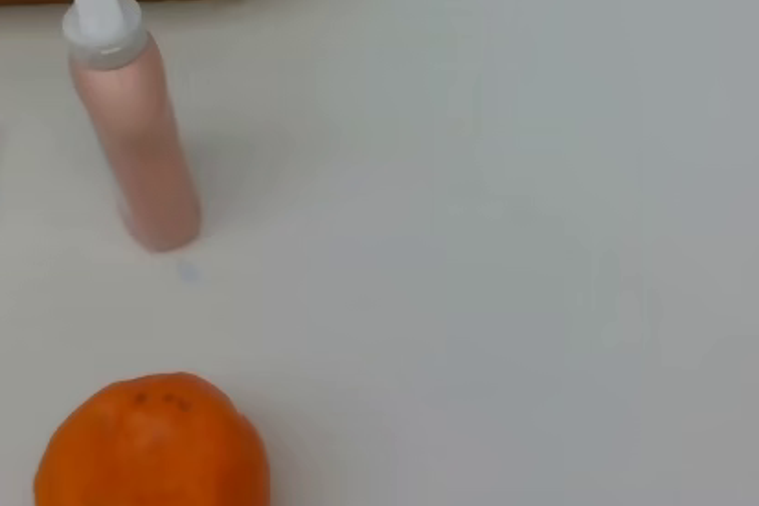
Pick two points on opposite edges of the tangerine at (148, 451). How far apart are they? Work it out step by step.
Actual size ≈ 6.9 cm
Edge pixels: (45, 451), (265, 451)
Size in the image = 265 − 45 = 220 px
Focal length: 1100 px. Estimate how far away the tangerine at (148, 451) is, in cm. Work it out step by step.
Distance from the camera = focal length × actual size ÷ size in the image = 1100 × 6.9 ÷ 220 = 34.5 cm
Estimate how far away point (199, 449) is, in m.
0.338
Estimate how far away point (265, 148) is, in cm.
48.4
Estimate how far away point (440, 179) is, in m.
0.466
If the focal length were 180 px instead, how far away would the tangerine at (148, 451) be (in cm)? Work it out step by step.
Distance from the camera = focal length × actual size ÷ size in the image = 180 × 6.9 ÷ 220 = 5.6 cm
